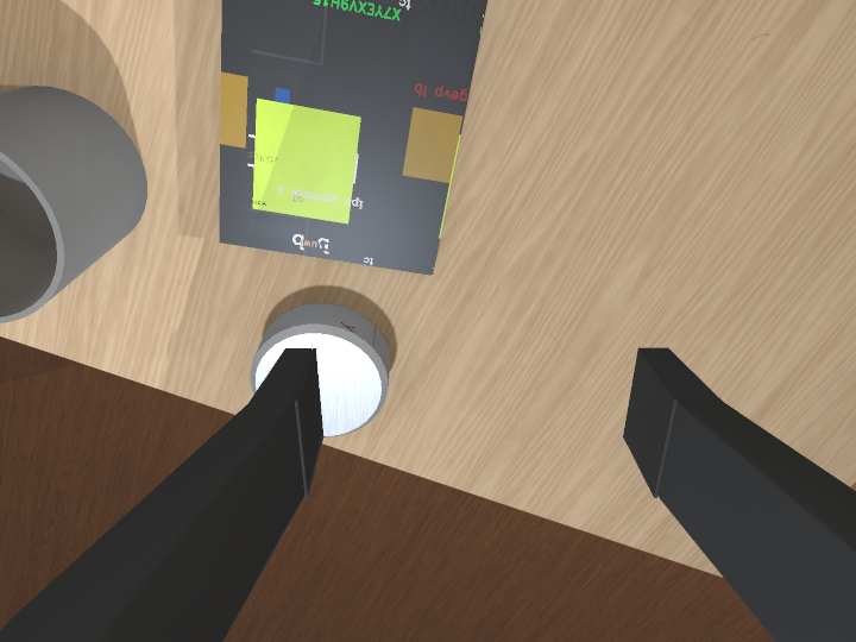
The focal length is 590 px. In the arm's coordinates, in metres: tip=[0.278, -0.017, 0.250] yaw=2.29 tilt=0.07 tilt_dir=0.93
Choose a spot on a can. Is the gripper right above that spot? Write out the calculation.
Can: pixel (340, 362)
Where the gripper would land: (436, 141)
Gap right in the picture ~ -0.058 m
Gap up in the picture ~ -0.125 m
Picture right, in the arm's axes = (cos(yaw), sin(yaw)) = (cos(2.29), sin(2.29)) = (-0.659, 0.752)
Picture up, in the arm's axes = (-sin(yaw), cos(yaw)) = (-0.752, -0.659)
Move = gap right * picture right + gap up * picture up = -0.058 * (-0.659, 0.752) + (-0.125) * (-0.752, -0.659) = (0.132, 0.039) m
Goal = tip + move = (0.278, -0.017) + (0.132, 0.039) = (0.410, 0.022) m
Length of the move = sqrt(0.132**2 + 0.039**2) = 0.138 m
Lined up (within 0.02 m)? 0.138 >= 0.02, so no
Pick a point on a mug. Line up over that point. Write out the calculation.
Mug: pixel (71, 189)
Where the gripper would land: (436, 141)
Gap right in the picture ~ -0.164 m
Gap up in the picture ~ -0.008 m
Picture right, in the arm's axes = (cos(yaw), sin(yaw)) = (cos(2.29), sin(2.29)) = (-0.659, 0.752)
Picture up, in the arm's axes = (-sin(yaw), cos(yaw)) = (-0.752, -0.659)
Move = gap right * picture right + gap up * picture up = -0.164 * (-0.659, 0.752) + (-0.008) * (-0.752, -0.659) = (0.114, -0.118) m
Goal = tip + move = (0.278, -0.017) + (0.114, -0.118) = (0.392, -0.135) m
Length of the move = sqrt(0.114**2 + (-0.118)**2) = 0.164 m
Already lined up (within 0.02 m)? 0.164 >= 0.02, so no
